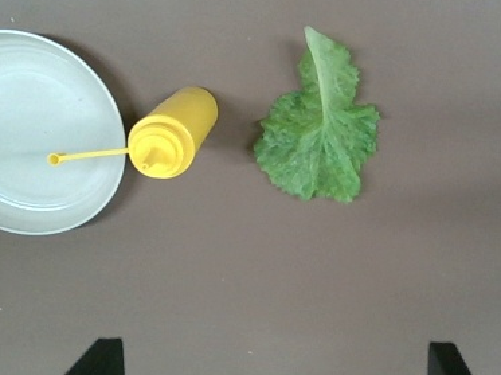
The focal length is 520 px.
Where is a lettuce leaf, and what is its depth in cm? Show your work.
Pixel: (317, 129)
Opposite edges: (292, 194), (354, 65)
Apparent size = sqrt((354 - 292)^2 + (194 - 65)^2) = 143 px
Physical size: about 14.0 cm
Distance = focal length * physical size / apparent size = 520 * 14.0 / 143 = 50.9 cm
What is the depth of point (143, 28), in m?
0.48
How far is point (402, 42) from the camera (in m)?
0.49
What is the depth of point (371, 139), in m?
0.51
